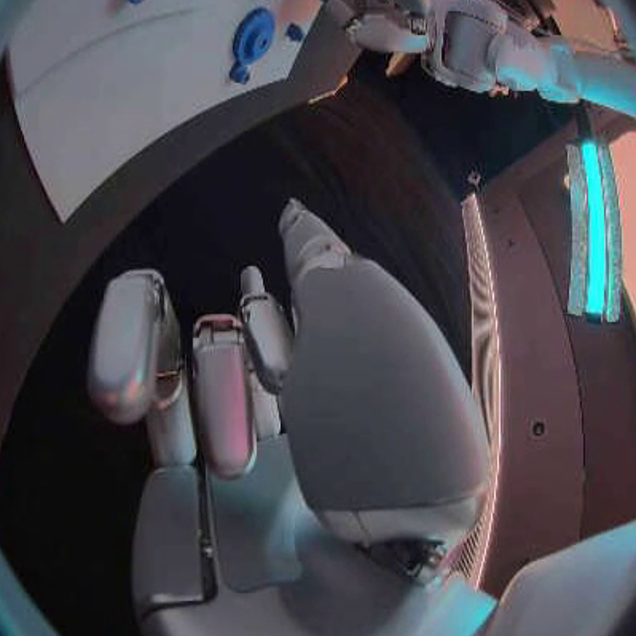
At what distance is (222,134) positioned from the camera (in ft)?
0.933

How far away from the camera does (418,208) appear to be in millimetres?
1429

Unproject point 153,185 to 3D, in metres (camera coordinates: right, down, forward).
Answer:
(-0.219, -0.139, 0.213)

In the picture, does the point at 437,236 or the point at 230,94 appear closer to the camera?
the point at 230,94

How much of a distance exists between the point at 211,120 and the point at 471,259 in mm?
2354

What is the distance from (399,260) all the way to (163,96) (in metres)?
1.190

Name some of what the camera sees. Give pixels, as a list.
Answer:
- wheel (251, 40)

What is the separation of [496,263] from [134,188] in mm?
2377

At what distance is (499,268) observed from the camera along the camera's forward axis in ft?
5.062

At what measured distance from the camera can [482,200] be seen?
1.998 m

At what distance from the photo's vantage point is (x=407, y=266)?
1184 millimetres

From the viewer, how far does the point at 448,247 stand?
5.356ft

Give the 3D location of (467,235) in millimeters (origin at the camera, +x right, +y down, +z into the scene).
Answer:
(1666, -718, 1973)

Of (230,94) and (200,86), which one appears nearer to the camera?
(200,86)

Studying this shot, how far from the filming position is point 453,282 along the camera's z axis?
156.1cm

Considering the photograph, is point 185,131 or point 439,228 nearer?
point 185,131

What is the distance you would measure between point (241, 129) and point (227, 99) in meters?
0.113

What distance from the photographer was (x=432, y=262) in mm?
1395
